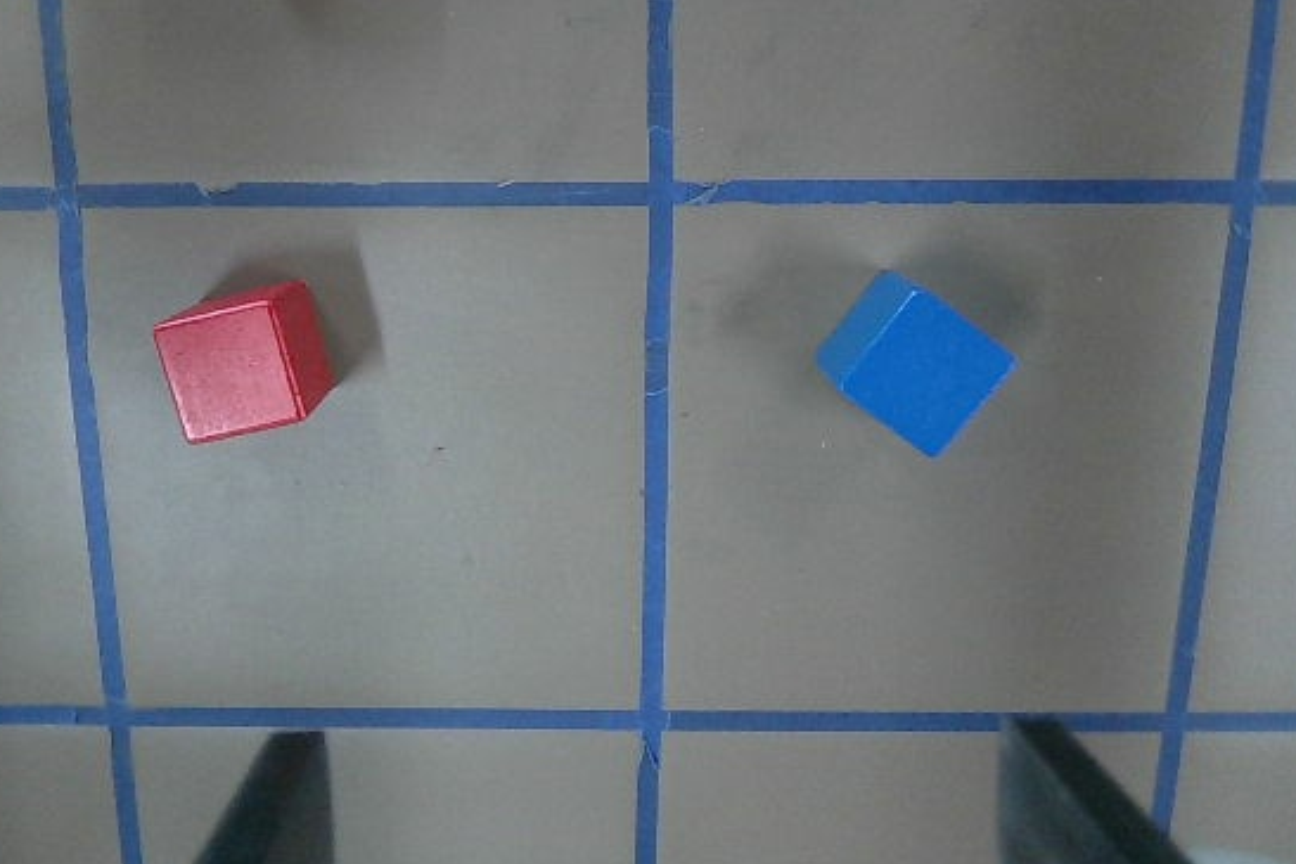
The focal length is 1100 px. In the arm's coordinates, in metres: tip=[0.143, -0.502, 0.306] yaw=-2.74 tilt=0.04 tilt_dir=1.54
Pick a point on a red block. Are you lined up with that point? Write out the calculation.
Red block: at (242, 358)
Spot straight below the gripper: (618, 377)
Offset right in the image ≈ -0.143 m
Offset up in the image ≈ 0.019 m
Image right, in the arm's axes = (cos(yaw), sin(yaw)) = (cos(-2.74), sin(-2.74)) = (-0.920, -0.391)
Image up, in the arm's axes = (-sin(yaw), cos(yaw)) = (0.391, -0.920)
Move = offset right × image right + offset up × image up = -0.143 × (-0.920, -0.391) + 0.019 × (0.391, -0.920) = (0.139, 0.038) m
Goal = tip + move = (0.143, -0.502) + (0.139, 0.038) = (0.282, -0.464) m
Length of the move = √(0.139² + 0.038²) = 0.144 m
Lined up (within 0.02 m)? 0.144 ≥ 0.02, so no
